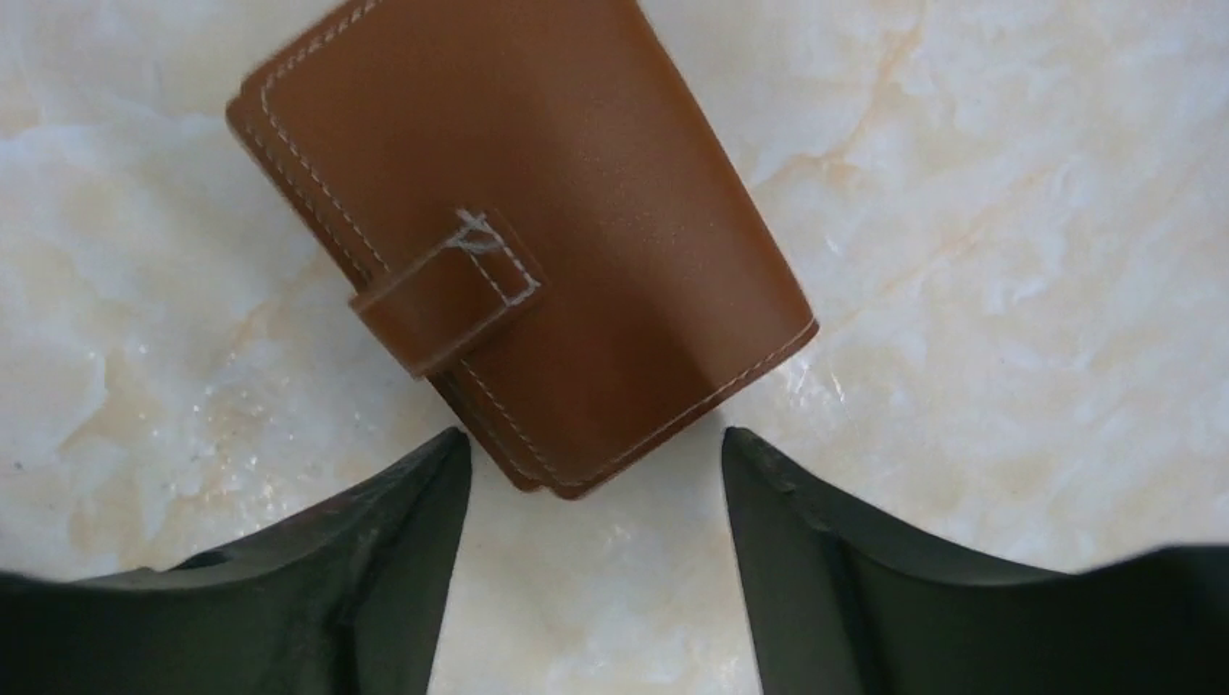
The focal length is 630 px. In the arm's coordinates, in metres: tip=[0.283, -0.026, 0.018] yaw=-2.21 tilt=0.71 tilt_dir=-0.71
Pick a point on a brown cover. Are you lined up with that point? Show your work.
Brown cover: pixel (480, 138)
Spot straight below the gripper: (598, 437)
Gap right in the picture ≈ -0.023 m
Gap up in the picture ≈ 0.064 m
Picture right, in the arm's axes = (cos(yaw), sin(yaw)) = (cos(-2.21), sin(-2.21)) = (-0.597, -0.803)
Picture up, in the arm's axes = (-sin(yaw), cos(yaw)) = (0.803, -0.597)
Move = gap right × picture right + gap up × picture up = -0.023 × (-0.597, -0.803) + 0.064 × (0.803, -0.597) = (0.065, -0.020) m
Target = tip + move = (0.283, -0.026) + (0.065, -0.020) = (0.348, -0.046) m
Distance to move = √(0.065² + (-0.020)²) = 0.068 m
Lined up (within 0.02 m)? 0.068 ≥ 0.02, so no
